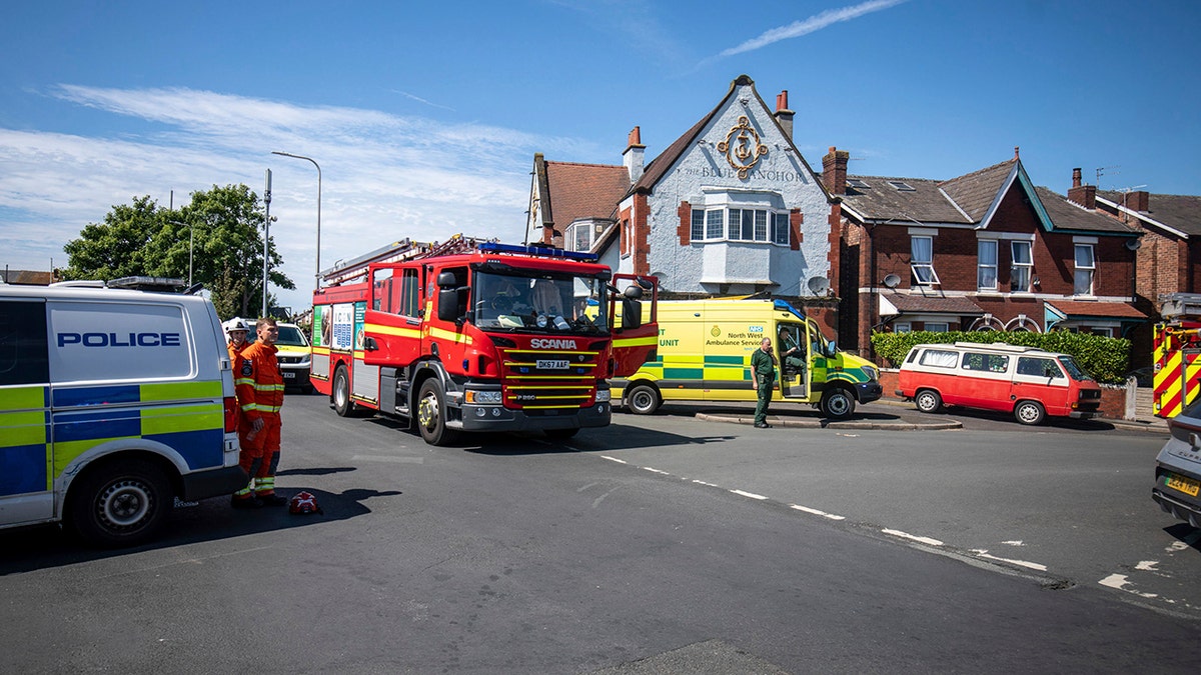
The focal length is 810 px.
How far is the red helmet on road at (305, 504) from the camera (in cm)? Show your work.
Edges: (288, 508), (321, 508)
Actual size: about 30.5 cm
Size in the image = 321 - 288 = 33 px
Depth = focal length * actual size / size in the image = 810 * 30.5 / 33 = 748.6 cm
